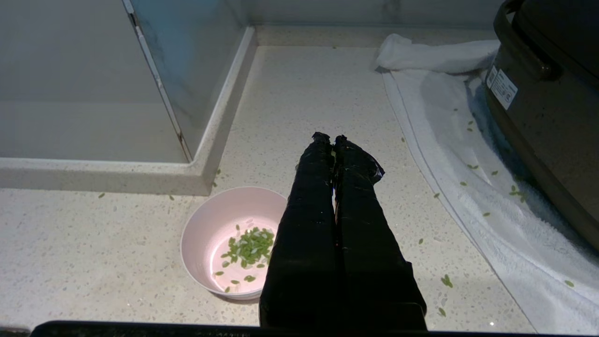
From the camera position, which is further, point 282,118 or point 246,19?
point 246,19

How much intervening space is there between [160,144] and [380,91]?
0.369 meters

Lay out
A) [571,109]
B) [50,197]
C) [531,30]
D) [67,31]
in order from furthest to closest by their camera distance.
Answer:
[50,197] → [531,30] → [571,109] → [67,31]

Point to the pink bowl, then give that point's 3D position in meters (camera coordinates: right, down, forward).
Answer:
(200,230), at (-0.107, 0.060, 0.319)

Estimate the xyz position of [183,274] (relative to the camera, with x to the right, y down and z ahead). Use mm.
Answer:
(-125, 105, 316)

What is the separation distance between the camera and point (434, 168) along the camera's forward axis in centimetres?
41.1

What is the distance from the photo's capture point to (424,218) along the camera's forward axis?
0.361 metres

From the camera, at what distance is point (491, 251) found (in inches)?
12.99

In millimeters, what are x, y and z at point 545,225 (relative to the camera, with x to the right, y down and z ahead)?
(274, 59, 344)

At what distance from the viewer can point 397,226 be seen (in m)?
0.353

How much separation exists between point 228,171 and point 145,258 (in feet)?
0.471

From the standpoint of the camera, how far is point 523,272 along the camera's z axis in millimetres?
314

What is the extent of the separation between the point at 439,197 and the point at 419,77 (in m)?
0.265

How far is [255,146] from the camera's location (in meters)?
0.443

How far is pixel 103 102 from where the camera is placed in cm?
30.2

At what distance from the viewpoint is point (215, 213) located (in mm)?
332

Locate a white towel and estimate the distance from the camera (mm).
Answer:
(449, 140), 446 mm

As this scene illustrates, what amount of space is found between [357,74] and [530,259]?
1.298ft

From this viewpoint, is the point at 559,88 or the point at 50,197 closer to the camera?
the point at 559,88
